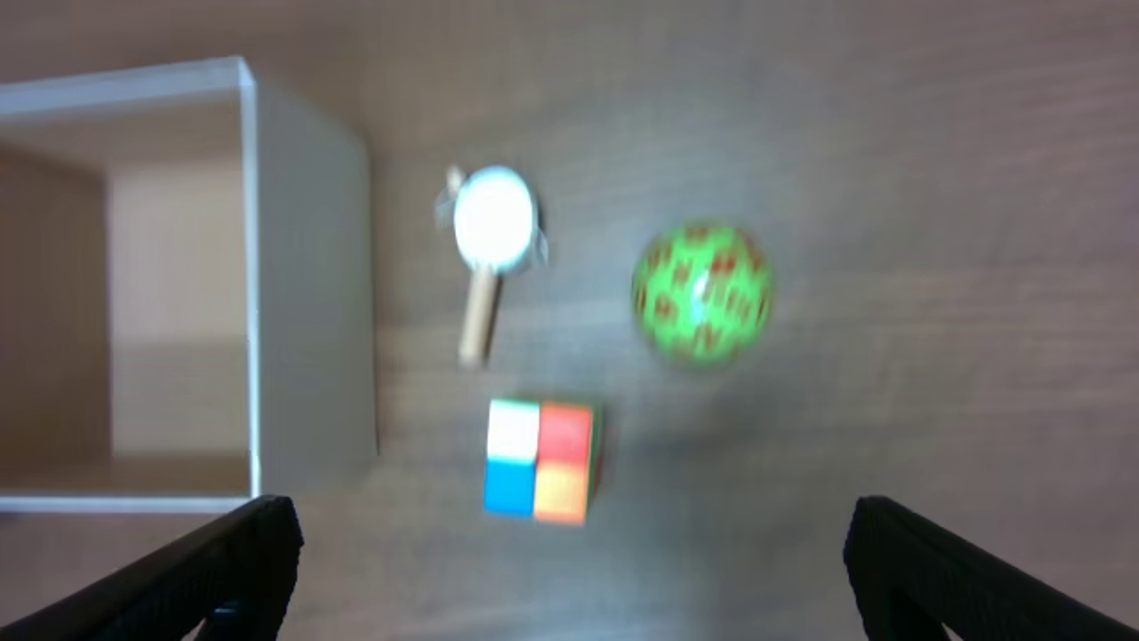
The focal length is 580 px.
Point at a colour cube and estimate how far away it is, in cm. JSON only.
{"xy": [543, 438], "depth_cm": 27.0}
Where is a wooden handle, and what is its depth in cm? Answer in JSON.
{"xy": [484, 278], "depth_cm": 31.5}
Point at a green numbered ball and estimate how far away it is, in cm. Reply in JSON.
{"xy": [702, 278], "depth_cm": 24.4}
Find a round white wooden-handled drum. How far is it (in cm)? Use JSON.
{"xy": [495, 212], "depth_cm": 31.5}
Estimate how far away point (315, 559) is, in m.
0.34
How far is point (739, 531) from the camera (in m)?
0.30
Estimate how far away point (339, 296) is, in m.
0.30
